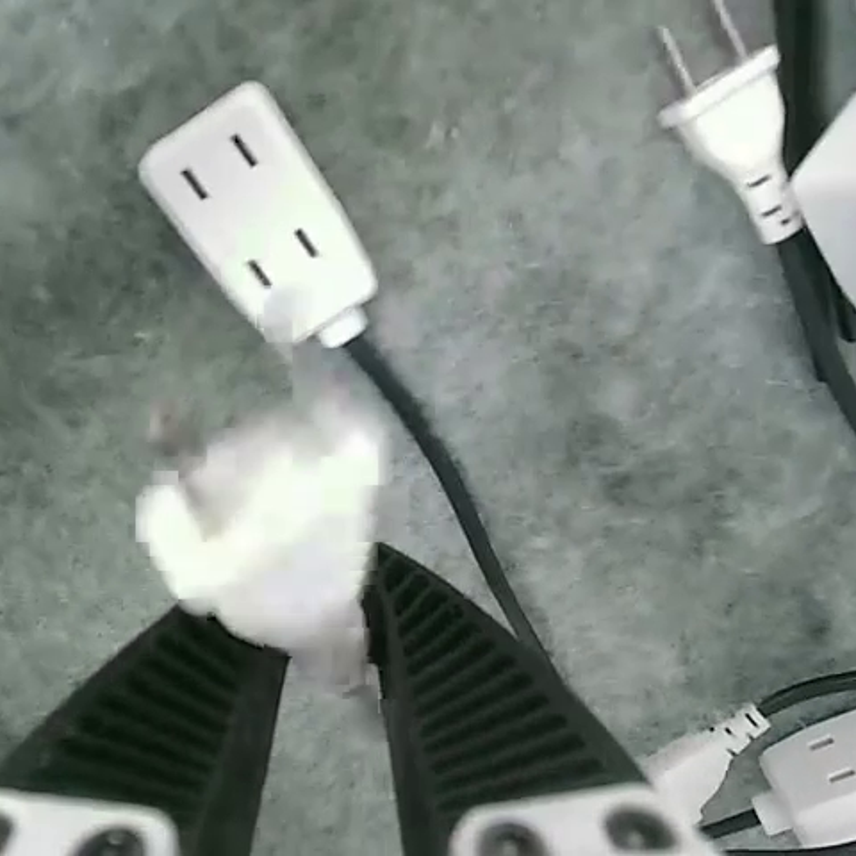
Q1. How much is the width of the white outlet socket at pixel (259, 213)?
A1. Probably around 3.0 cm.

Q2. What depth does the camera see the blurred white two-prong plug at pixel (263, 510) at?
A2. It's roughly 10.5 cm from the lens.

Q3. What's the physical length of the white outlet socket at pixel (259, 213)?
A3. Roughly 5.6 cm at its longest.

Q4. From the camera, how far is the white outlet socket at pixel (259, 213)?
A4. The white outlet socket at pixel (259, 213) sits about 16.0 cm away.

